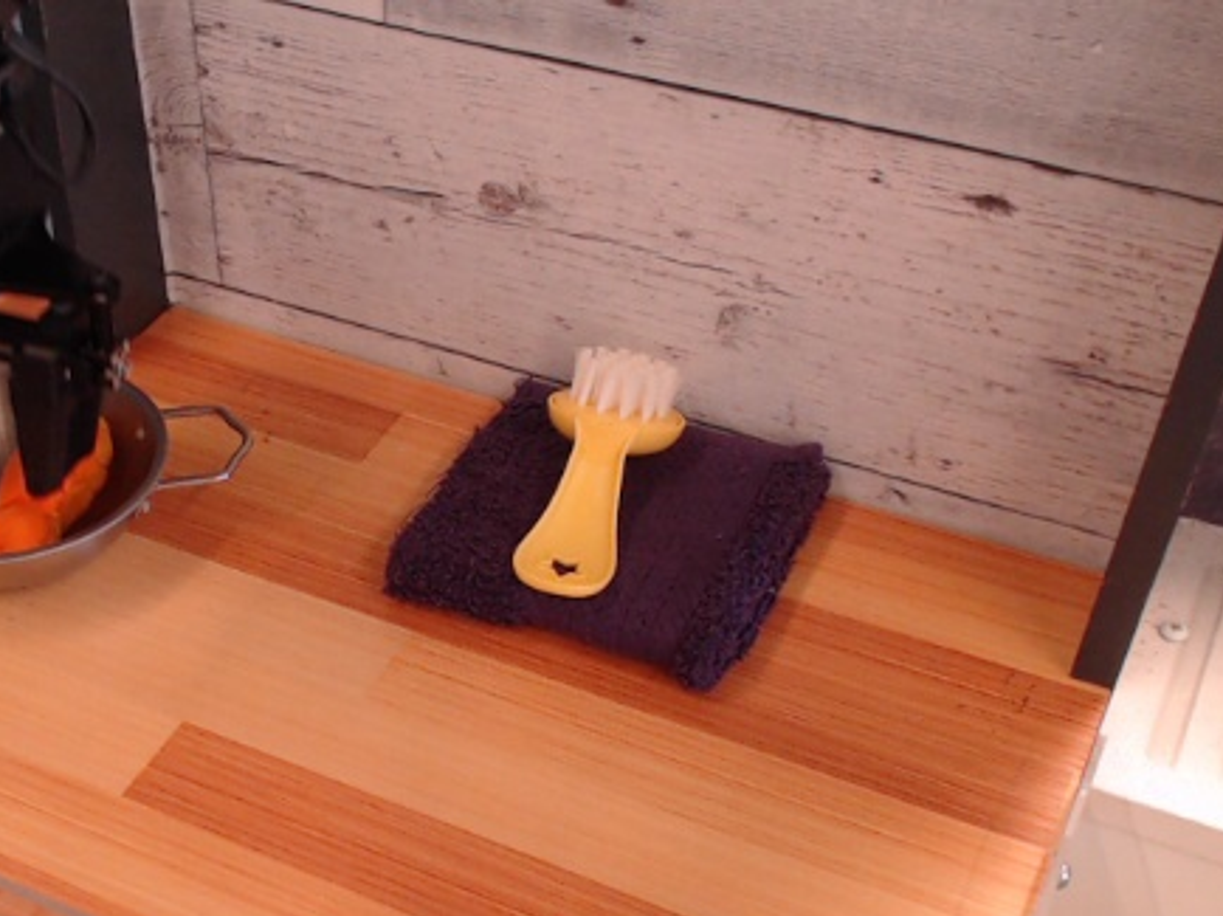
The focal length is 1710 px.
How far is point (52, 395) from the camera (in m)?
0.458
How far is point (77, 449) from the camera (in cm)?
49.7
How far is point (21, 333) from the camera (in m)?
0.461
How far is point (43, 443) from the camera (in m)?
0.471
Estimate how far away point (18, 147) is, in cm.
45.3
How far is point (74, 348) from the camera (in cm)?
45.7
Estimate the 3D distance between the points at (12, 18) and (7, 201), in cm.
4.8
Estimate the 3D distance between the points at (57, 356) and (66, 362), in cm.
0.4
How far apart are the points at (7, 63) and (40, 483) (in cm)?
11.1
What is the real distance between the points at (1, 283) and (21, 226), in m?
0.028
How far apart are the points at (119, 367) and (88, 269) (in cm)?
2.7
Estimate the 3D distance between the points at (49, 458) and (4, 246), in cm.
5.7
